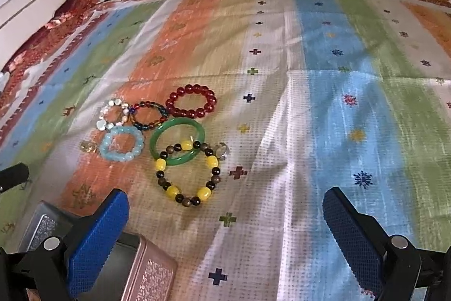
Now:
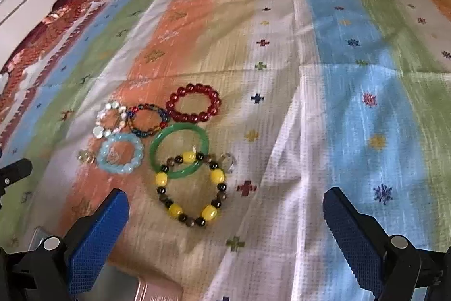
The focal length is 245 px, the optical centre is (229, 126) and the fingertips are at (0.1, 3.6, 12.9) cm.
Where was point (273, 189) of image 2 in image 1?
[262, 173]
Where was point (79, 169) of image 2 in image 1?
[81, 158]
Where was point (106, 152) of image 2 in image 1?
[109, 143]
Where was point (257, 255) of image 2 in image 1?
[248, 229]
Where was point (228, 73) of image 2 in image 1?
[223, 77]
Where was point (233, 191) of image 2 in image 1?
[226, 175]
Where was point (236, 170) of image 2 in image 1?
[229, 158]
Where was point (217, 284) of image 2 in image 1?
[210, 257]
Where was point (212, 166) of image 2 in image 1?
[208, 153]
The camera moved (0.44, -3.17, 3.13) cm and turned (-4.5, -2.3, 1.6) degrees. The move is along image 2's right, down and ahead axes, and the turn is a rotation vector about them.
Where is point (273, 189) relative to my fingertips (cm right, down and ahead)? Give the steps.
Match in image 1: (262, 173)
Lens distortion: small
Without the rotation = (262, 173) rotated by (4.5, 2.3, -1.6) degrees = (273, 152)
Disparity in y = 152 - 189 = -37 px
Pixels from centre = 152 - 126 = 26 px
Depth = (focal length * move down - pixels from centre * move ahead) / disparity = (245 * (-3.17) - 26 * 3.13) / (-37) = (-776.65 - 81.38) / (-37) = -858.03 / (-37) = 23.2 cm
Right of the camera ~ 4.3 cm
Down from the camera ~ 6.2 cm
From the fingertips = (right, down, depth) - fingertips = (4.3, 6.2, 23.2) - (0.1, 3.6, 12.9) = (4.2, 2.6, 10.3) cm
Between the fingers? no
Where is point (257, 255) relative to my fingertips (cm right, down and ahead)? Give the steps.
Match in image 1: (248, 229)
Lens distortion: too large to triangulate
Depth by eye ~ 18.8 cm
Right of the camera ~ 2.4 cm
Down from the camera ~ 11.0 cm
From the fingertips = (right, down, depth) - fingertips = (2.4, 11.0, 18.8) - (0.1, 3.6, 12.9) = (2.3, 7.4, 5.9) cm
Between the fingers? no
